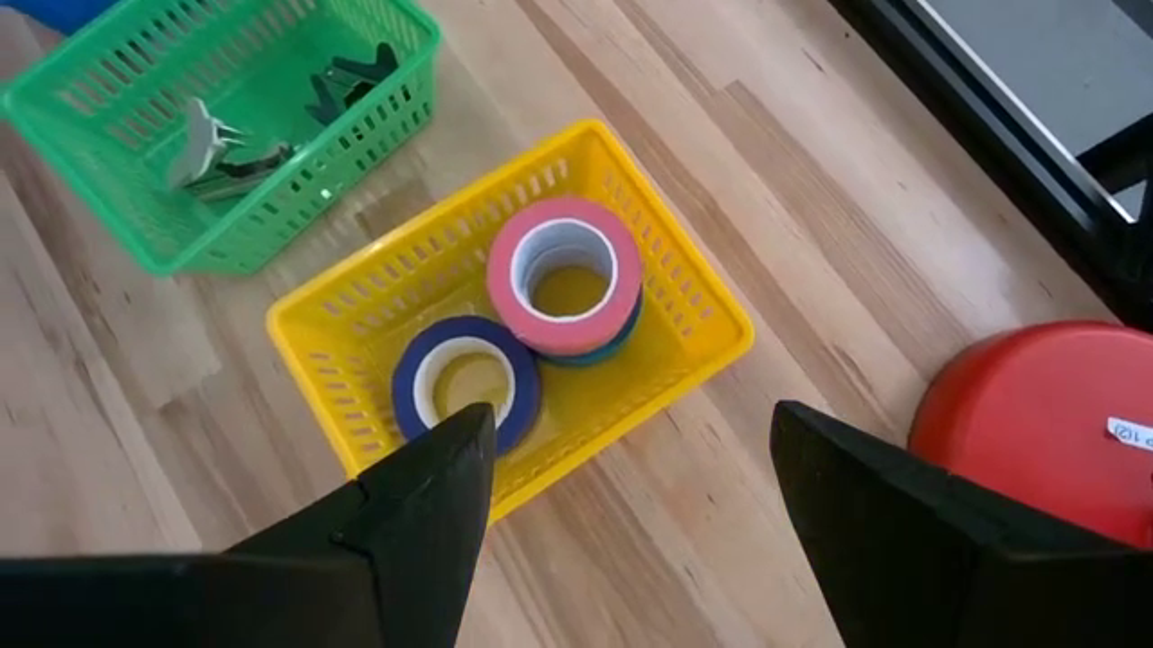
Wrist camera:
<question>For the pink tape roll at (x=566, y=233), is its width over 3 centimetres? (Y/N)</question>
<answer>Y</answer>
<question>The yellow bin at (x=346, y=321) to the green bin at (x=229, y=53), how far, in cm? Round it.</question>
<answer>Looks like 16 centimetres.</answer>
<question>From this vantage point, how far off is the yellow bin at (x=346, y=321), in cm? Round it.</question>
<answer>Its depth is about 25 centimetres.</answer>
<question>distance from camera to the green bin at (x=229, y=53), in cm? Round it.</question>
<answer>Approximately 29 centimetres.</answer>
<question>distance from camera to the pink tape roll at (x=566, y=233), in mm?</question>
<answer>That's 238 millimetres.</answer>
